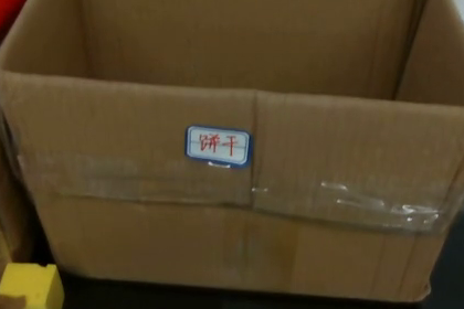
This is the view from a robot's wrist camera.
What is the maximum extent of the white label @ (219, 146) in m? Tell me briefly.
About 0.036 meters, I think.
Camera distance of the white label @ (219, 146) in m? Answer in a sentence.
That's 0.389 meters.
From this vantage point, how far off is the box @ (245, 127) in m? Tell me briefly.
About 0.377 meters.
